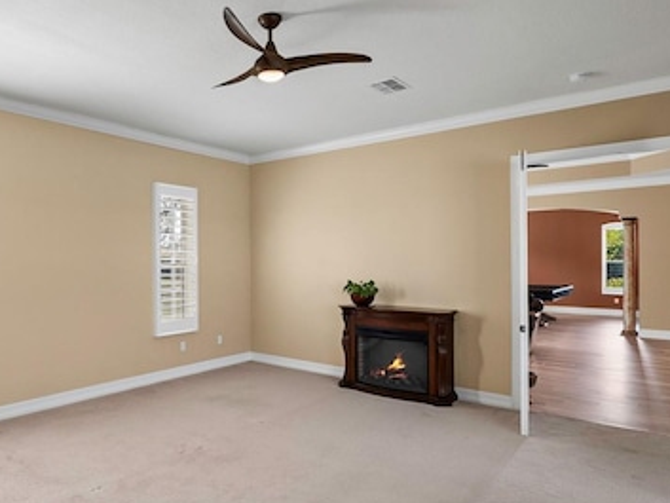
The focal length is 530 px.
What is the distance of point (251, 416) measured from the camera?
15.5 feet

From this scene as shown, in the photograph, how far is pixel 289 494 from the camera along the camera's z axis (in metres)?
3.19

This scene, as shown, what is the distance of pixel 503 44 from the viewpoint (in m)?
4.06

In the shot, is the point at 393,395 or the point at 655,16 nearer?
the point at 655,16

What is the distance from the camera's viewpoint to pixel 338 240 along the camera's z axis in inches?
262

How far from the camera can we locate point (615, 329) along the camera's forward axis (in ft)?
38.3

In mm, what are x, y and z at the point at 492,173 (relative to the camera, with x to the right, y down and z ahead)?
(1483, -749, 5761)

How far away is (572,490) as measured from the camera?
11.8 ft

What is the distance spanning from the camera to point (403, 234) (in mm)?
6252

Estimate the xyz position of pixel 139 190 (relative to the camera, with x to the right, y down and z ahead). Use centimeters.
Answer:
(-225, -69, 572)

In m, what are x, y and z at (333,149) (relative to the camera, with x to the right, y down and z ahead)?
(-0.10, -1.25, 6.74)

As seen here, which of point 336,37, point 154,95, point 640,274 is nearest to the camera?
point 336,37

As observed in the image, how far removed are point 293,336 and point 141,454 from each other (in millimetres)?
3474

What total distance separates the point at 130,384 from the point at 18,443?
1796 millimetres

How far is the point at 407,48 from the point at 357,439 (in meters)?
2.98

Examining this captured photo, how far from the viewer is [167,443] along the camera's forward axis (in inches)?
154

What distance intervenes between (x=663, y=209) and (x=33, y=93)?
10402 mm

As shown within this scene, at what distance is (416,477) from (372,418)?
4.20 feet

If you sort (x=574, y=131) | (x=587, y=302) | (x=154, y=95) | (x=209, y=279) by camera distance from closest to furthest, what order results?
(x=154, y=95) < (x=574, y=131) < (x=209, y=279) < (x=587, y=302)

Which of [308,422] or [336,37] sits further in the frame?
[308,422]

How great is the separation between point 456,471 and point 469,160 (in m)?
3.26

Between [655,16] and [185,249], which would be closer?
[655,16]

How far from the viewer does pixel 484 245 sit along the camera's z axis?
5.77m
